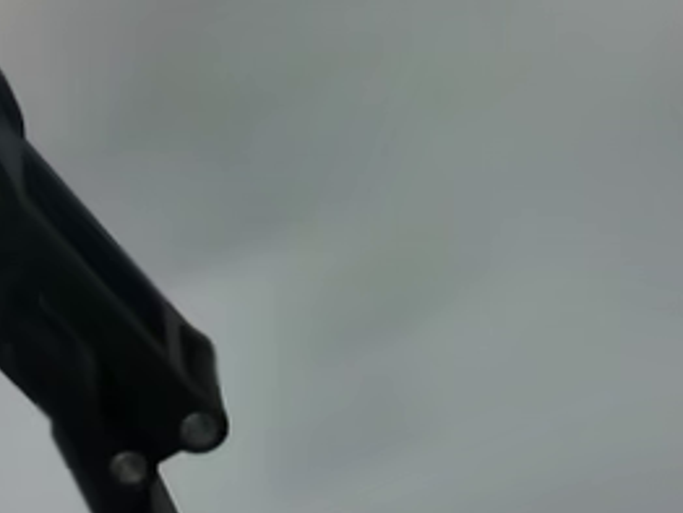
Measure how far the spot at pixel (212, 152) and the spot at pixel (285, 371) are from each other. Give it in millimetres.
Roughly 55 mm
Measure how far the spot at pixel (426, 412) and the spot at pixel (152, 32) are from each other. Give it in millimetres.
Roughly 116 mm
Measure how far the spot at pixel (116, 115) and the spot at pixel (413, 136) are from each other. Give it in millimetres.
Roughly 68 mm
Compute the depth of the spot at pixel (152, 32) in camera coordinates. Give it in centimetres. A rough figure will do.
Roughly 35 cm
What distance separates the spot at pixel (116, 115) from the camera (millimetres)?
Roughly 343 mm
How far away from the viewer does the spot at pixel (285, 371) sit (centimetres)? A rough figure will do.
Roughly 30 cm
